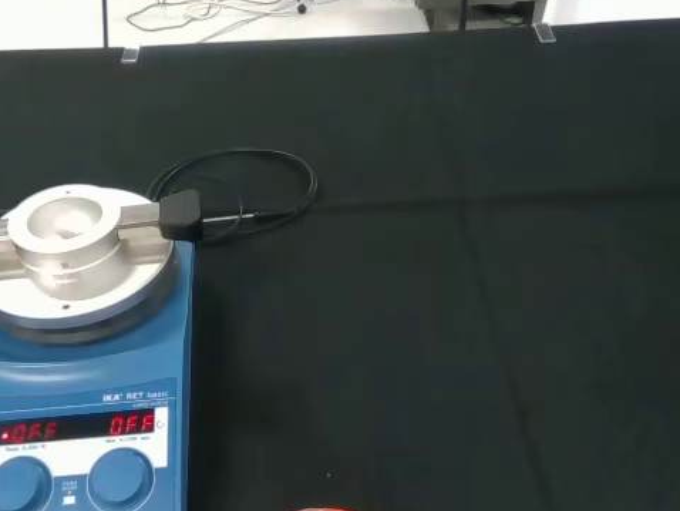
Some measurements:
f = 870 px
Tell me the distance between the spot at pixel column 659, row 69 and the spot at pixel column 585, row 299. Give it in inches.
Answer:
15.7 in
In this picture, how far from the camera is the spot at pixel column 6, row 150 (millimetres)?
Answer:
867 mm
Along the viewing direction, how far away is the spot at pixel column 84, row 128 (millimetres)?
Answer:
895 mm
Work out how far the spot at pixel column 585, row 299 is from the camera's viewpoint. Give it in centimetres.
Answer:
70.5 cm
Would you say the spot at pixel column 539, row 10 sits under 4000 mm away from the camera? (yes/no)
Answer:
Yes
